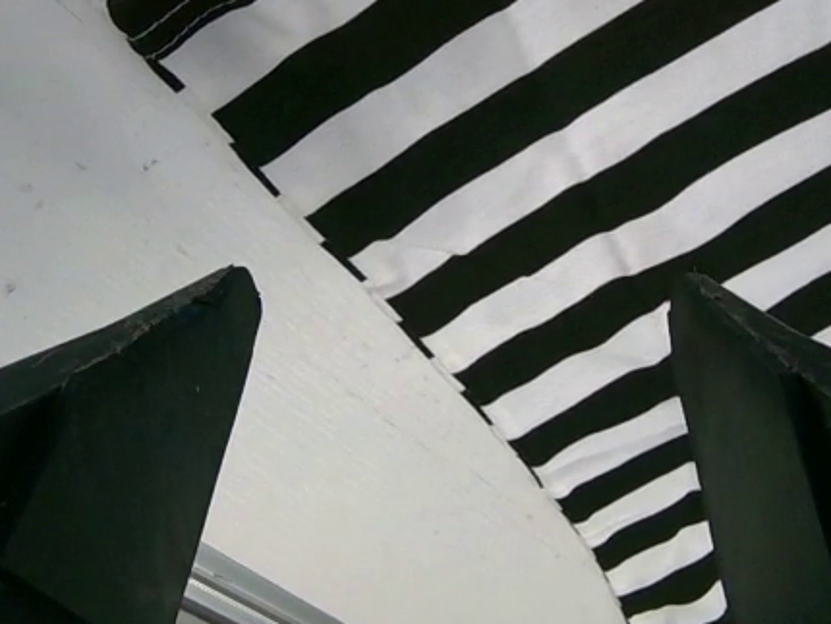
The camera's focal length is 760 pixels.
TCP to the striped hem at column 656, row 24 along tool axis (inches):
3.2
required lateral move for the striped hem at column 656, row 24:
right
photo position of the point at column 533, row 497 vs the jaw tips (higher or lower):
lower
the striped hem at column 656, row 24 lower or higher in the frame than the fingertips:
higher
